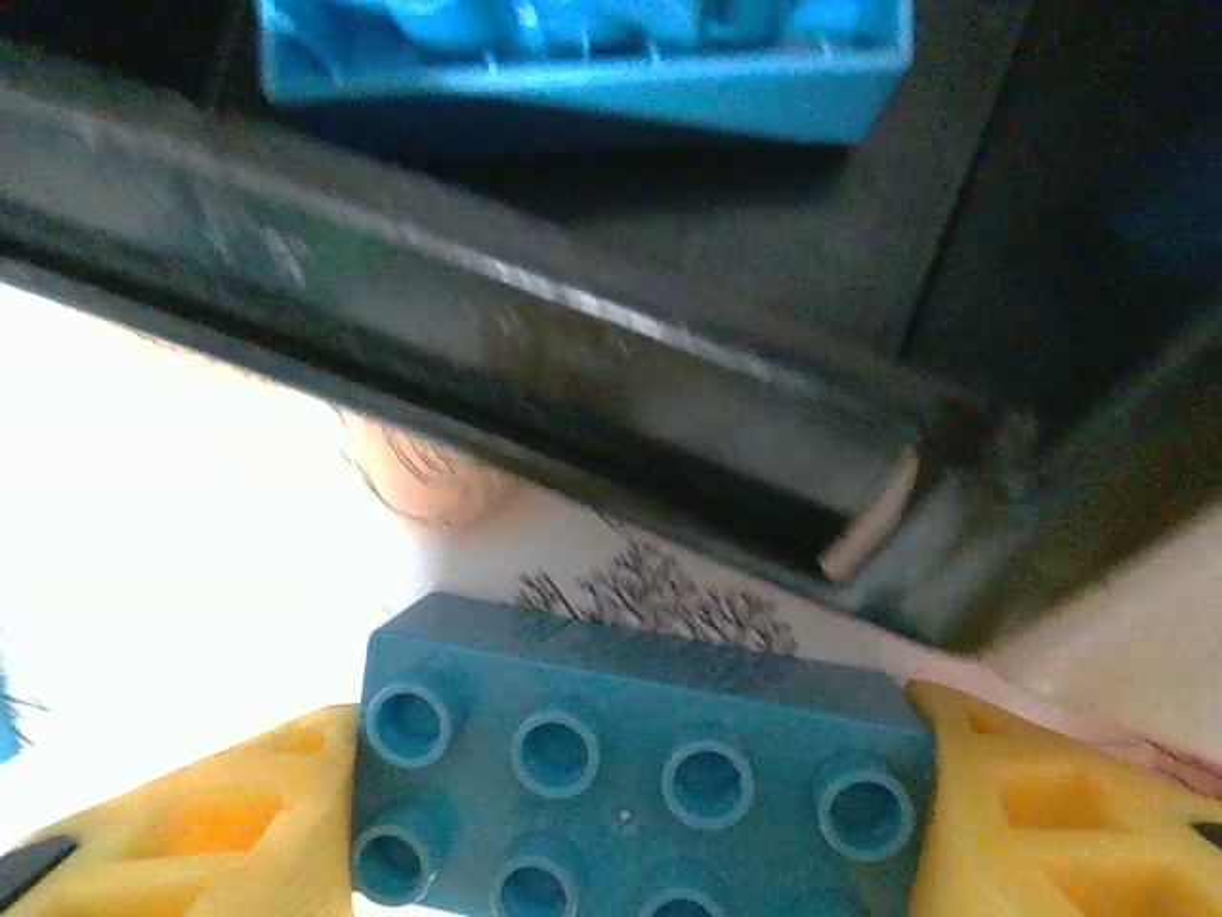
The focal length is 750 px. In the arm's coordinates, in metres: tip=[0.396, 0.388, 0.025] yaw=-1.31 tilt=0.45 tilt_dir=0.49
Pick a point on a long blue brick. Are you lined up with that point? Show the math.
Long blue brick: at (631, 736)
Where the gripper would land: (626, 742)
Gap right in the image ≈ 0.002 m
Gap up in the image ≈ 0.007 m
Image right, in the arm's axes = (cos(yaw), sin(yaw)) = (cos(-1.31), sin(-1.31)) = (0.258, -0.966)
Image up, in the arm's axes = (-sin(yaw), cos(yaw)) = (0.966, 0.258)
Move = gap right × image right + gap up × image up = 0.002 × (0.258, -0.966) + 0.007 × (0.966, 0.258) = (0.007, 0.000) m
Goal = tip + move = (0.396, 0.388) + (0.007, 0.000) = (0.403, 0.388) m
Distance to move = √(0.007² + 0.000²) = 0.007 m
Lined up (within 0.02 m)? 0.007 < 0.02, so yes
